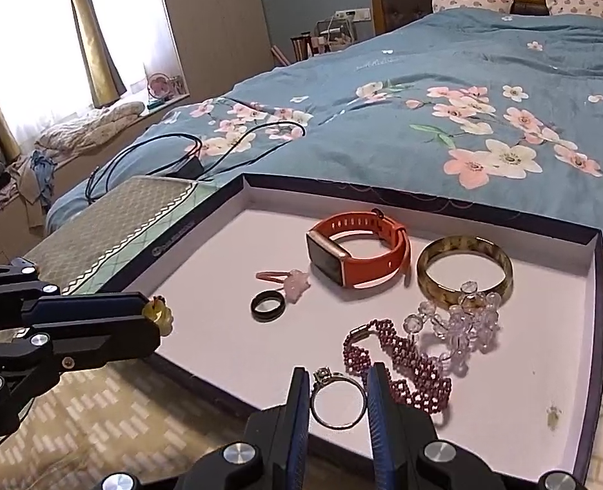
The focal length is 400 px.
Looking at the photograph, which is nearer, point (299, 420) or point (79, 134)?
point (299, 420)

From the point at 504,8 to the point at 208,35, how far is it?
1790 millimetres

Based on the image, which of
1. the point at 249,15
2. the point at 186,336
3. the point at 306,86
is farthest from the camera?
the point at 249,15

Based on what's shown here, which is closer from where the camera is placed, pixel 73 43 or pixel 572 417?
pixel 572 417

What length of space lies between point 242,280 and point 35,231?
6.659 feet

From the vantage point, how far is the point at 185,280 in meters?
0.29

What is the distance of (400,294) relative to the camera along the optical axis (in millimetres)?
234

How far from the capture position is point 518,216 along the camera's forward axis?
0.23m

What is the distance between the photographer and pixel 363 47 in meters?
1.48

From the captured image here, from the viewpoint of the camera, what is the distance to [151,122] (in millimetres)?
2218

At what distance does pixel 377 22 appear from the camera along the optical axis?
2.08 meters

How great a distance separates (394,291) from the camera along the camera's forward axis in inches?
9.36

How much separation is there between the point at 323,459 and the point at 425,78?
821 mm

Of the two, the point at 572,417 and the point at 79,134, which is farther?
the point at 79,134

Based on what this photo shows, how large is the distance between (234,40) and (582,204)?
2643mm

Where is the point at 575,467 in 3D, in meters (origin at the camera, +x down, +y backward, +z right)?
(0.085, -0.108, 0.106)

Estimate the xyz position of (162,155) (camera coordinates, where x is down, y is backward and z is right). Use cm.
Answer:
(-20.6, -84.8, -31.7)

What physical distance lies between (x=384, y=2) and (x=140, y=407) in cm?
240.6

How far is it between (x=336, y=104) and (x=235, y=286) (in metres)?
0.74

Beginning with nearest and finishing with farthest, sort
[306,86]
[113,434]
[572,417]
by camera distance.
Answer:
1. [572,417]
2. [113,434]
3. [306,86]

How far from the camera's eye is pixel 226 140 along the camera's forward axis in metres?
0.87

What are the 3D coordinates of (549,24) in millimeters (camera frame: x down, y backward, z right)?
(-1007, -1293, 1045)

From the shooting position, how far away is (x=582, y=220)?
14.13 inches
